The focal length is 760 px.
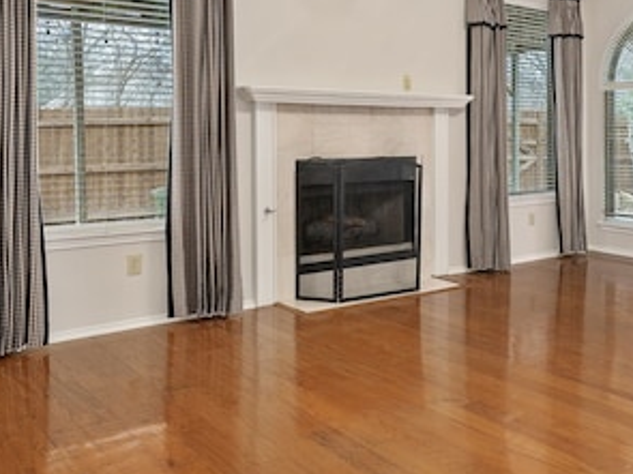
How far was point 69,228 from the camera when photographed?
4509mm

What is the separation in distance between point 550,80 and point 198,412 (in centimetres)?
478

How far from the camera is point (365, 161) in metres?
5.43

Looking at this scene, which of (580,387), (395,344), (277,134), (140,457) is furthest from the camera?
(277,134)

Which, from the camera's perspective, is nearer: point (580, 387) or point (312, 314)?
point (580, 387)

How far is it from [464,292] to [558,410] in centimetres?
234

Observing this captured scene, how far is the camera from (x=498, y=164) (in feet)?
20.2

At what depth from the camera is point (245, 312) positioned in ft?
16.5

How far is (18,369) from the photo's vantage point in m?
3.98

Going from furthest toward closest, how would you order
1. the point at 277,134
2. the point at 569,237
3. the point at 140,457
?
the point at 569,237 > the point at 277,134 > the point at 140,457

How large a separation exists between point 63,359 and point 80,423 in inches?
36.9

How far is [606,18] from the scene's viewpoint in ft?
22.4

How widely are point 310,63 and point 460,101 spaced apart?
1.34m

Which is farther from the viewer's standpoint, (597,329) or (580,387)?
(597,329)

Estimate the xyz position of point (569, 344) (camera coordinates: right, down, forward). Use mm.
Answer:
(1406, 591, 4174)

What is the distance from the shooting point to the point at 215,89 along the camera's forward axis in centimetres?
467

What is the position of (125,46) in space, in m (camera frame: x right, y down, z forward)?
(-1.13, -1.14, 4.56)

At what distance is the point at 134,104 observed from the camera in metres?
4.61

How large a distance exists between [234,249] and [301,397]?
1563 millimetres

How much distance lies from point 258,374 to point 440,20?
11.2 ft

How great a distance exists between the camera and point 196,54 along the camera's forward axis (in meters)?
4.57

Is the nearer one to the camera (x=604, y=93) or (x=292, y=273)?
(x=292, y=273)

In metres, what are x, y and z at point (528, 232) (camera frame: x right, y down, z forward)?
(1.94, -0.04, 6.79)
